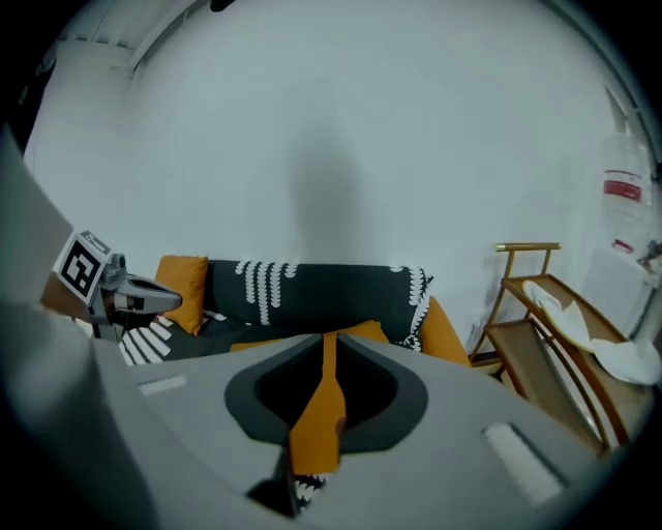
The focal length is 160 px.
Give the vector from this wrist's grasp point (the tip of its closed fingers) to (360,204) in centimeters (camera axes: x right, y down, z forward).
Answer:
(9.9, -23.2, 38.1)

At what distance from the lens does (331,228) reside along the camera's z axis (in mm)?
538

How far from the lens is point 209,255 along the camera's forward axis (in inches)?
28.44

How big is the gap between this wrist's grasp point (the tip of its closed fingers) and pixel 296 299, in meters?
0.492

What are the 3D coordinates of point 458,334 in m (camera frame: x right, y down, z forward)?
(0.605, 0.361, 0.581)

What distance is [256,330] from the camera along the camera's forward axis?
598 millimetres

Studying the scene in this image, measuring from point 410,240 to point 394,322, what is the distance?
28.5 centimetres

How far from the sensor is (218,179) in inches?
21.74

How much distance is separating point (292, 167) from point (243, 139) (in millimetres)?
254

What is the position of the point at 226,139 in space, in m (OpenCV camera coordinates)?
(-0.440, -0.499, 0.475)

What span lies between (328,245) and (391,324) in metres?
0.358

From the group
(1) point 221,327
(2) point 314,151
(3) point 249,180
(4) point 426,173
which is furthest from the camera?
(1) point 221,327

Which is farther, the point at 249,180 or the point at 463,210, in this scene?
the point at 249,180

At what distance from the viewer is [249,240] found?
630mm

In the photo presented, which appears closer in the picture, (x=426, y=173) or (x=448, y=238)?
(x=426, y=173)

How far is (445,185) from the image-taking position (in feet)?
1.322

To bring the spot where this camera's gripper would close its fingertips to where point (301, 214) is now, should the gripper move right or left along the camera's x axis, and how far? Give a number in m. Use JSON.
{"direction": "left", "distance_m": 0.103}

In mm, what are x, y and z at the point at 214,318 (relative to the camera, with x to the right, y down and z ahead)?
(-614, 308, 674)

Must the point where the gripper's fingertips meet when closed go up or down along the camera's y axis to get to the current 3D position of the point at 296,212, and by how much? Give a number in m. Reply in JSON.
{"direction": "up", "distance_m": 0.222}

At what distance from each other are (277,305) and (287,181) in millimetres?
472

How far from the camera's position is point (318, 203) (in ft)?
1.690

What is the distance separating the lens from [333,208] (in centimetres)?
51.2

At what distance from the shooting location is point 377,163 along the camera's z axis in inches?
16.84

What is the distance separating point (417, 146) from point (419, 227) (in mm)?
257

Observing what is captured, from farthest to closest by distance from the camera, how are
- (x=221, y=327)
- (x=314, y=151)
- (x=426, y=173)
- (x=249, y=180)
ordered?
(x=221, y=327) → (x=249, y=180) → (x=314, y=151) → (x=426, y=173)

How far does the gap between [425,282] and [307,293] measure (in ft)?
1.361

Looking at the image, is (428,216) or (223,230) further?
(223,230)
